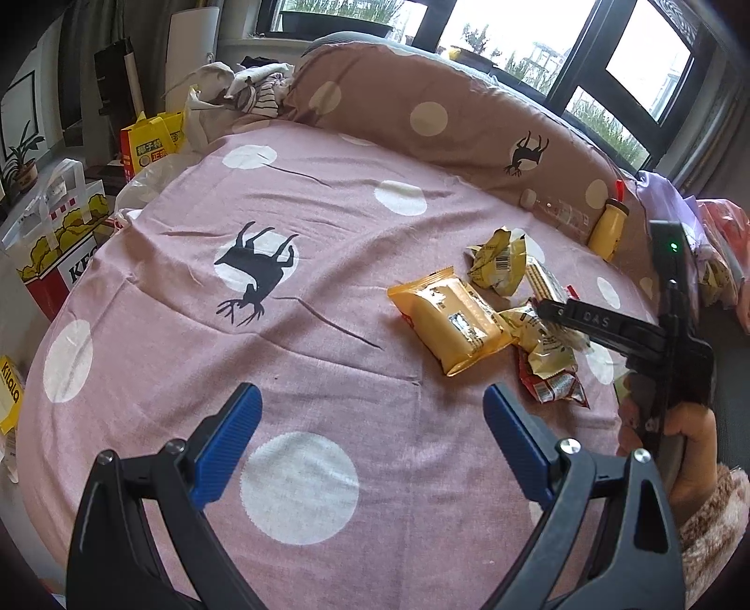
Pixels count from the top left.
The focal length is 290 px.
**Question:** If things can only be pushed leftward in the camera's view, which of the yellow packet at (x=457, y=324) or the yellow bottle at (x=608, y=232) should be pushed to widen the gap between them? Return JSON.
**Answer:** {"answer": "the yellow packet"}

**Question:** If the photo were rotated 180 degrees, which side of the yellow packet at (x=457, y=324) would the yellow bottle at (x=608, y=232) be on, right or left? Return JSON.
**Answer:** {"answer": "left"}

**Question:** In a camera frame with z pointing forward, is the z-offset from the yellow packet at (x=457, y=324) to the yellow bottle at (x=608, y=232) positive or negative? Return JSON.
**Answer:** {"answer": "positive"}

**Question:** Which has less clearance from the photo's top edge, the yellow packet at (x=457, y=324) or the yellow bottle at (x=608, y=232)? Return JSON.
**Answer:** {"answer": "the yellow bottle"}

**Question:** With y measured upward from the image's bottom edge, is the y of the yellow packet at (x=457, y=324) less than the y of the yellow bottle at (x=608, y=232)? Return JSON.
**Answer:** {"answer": "yes"}

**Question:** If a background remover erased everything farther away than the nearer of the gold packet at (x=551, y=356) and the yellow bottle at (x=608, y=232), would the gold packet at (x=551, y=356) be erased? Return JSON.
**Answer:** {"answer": "no"}

